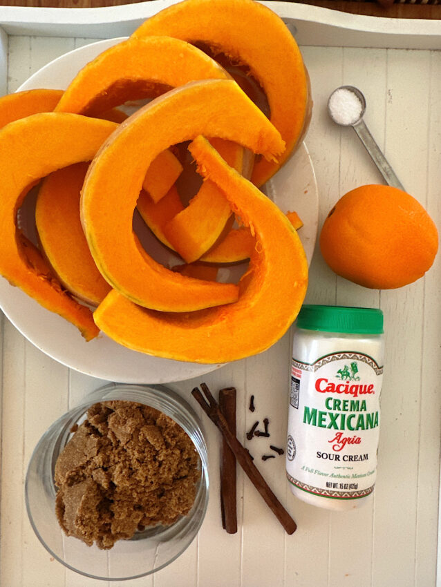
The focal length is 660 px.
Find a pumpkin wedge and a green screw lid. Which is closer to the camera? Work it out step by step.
Pumpkin wedge: pixel (126, 187), depth: about 38.8 cm
Green screw lid: pixel (341, 319), depth: about 44.5 cm
Compare the depths: 38.8 < 44.5
Closer: pumpkin wedge
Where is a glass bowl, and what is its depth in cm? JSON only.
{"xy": [144, 541], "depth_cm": 47.0}
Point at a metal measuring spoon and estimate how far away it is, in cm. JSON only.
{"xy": [365, 135], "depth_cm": 49.7}
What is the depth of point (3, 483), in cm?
50.8
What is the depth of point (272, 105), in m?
0.429
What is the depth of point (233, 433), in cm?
49.8
